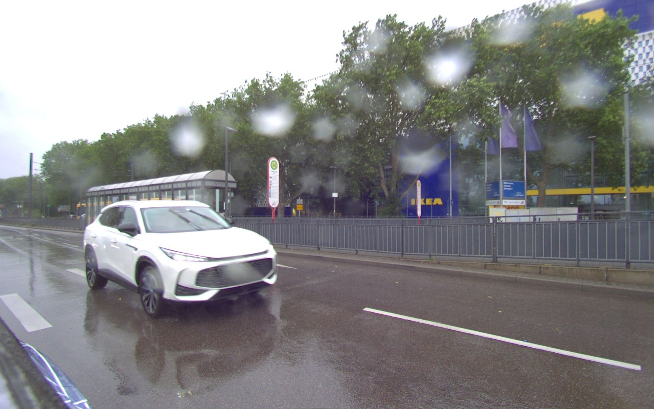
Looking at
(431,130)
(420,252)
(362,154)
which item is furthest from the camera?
(362,154)

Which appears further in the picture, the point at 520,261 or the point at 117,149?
the point at 117,149

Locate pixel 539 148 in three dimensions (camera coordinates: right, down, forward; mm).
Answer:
(19085, -4723, 29848)

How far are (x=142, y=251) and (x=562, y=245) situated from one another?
23.9 ft

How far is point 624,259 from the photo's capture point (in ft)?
19.3

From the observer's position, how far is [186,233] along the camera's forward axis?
557cm

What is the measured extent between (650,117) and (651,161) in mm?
3668

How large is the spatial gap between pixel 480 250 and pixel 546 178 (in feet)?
103

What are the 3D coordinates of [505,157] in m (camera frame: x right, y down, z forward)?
(18.70, -4.47, 34.52)

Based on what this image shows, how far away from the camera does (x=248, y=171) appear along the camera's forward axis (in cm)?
5263

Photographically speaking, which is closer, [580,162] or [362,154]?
[580,162]

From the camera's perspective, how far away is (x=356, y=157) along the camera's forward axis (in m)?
31.6

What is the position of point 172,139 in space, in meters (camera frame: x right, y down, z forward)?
(-23.37, -9.69, 53.28)

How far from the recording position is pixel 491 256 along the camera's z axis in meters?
7.25

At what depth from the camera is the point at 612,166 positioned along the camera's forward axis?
30.6 metres

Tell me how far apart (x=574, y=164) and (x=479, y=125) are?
15.2m

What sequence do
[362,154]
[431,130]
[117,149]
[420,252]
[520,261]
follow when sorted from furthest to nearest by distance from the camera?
[117,149], [362,154], [431,130], [420,252], [520,261]

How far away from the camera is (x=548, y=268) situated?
6475 mm

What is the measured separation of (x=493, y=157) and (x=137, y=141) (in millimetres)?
53640

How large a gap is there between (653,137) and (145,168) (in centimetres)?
6321

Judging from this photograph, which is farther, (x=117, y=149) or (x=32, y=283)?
(x=117, y=149)

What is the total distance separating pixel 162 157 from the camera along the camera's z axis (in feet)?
175

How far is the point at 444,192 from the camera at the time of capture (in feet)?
189
